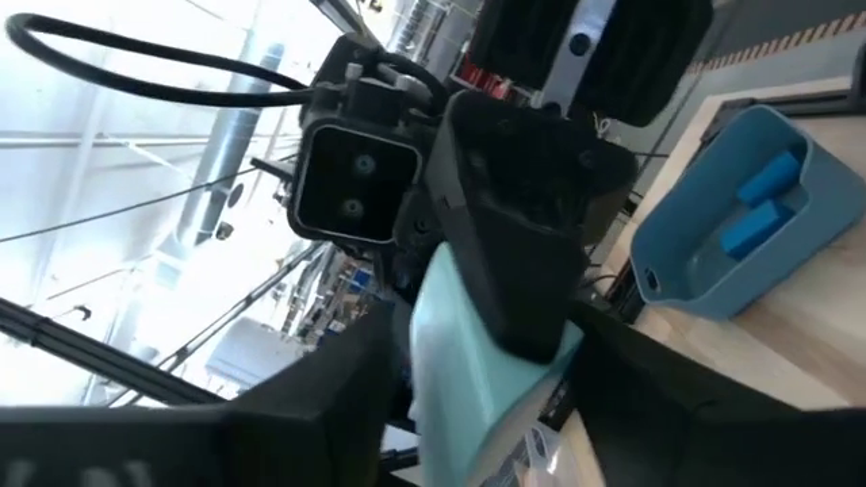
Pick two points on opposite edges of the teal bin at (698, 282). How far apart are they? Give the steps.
Physical span: about 14.9 cm
Opposite edges: (684, 176), (789, 273)
Apparent span = sqrt((789 - 684)^2 + (273 - 176)^2) = 143 px
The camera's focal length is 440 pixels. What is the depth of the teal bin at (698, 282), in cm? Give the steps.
Depth = focal length * physical span / apparent span = 440 * 14.9 / 143 = 45.8 cm
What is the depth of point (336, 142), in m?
0.16
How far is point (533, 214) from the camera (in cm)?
11.2
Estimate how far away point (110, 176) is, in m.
2.94
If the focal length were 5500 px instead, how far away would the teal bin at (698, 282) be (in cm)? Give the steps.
Depth = focal length * physical span / apparent span = 5500 * 14.9 / 143 = 573.1 cm
